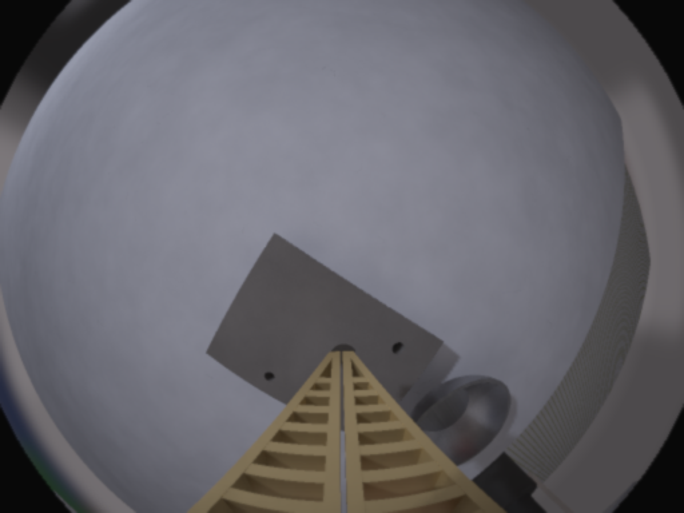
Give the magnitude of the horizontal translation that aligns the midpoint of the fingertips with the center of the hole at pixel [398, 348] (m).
0.037 meters
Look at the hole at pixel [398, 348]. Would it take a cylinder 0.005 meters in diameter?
yep
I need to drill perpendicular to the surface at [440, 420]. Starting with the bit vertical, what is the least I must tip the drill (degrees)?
0°
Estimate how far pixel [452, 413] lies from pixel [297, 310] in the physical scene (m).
0.154 meters
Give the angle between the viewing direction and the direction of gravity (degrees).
4°
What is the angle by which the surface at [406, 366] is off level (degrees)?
0°
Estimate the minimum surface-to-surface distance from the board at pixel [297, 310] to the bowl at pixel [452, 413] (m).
0.012 meters
